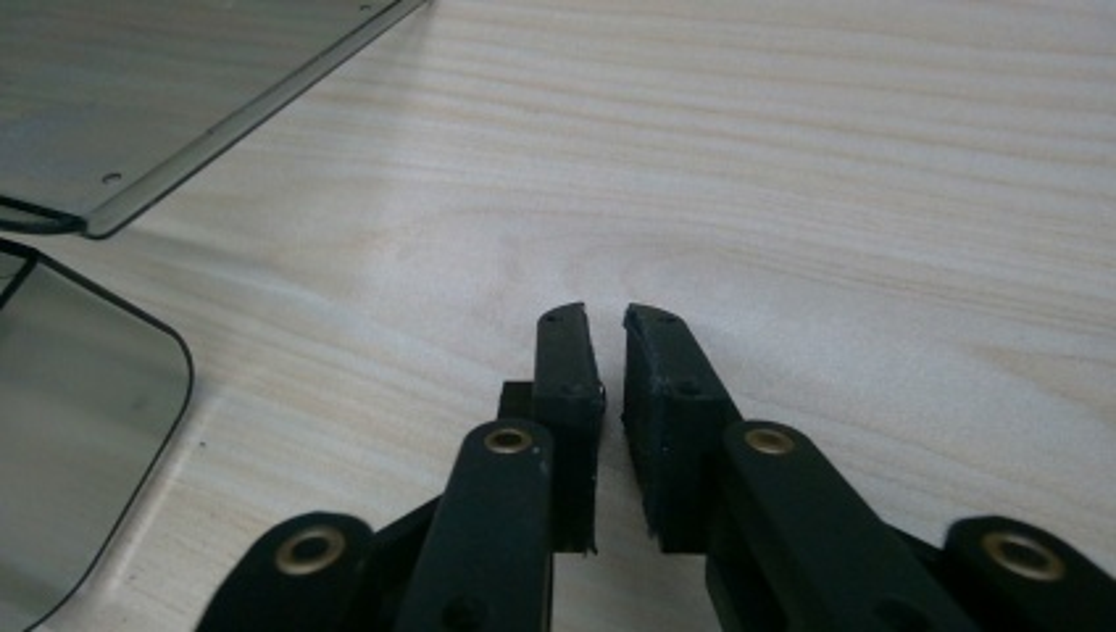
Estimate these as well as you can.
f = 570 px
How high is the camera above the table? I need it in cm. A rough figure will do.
11 centimeters
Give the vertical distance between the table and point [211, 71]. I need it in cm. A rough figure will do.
0 centimeters
